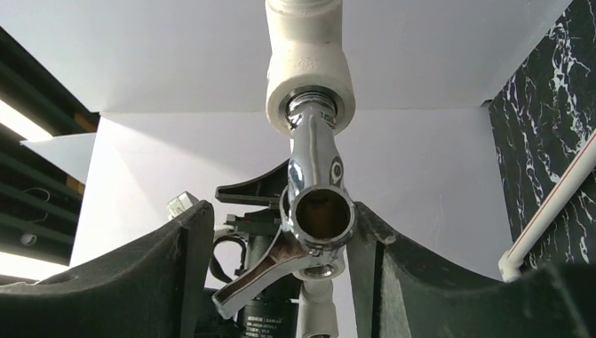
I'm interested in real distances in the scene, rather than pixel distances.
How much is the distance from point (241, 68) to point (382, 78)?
0.299 m
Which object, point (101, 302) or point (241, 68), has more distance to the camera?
point (241, 68)
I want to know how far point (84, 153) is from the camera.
1.087 m
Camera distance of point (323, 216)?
0.120 m
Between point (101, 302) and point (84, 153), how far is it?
1.175 m
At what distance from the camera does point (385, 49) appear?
0.733 m
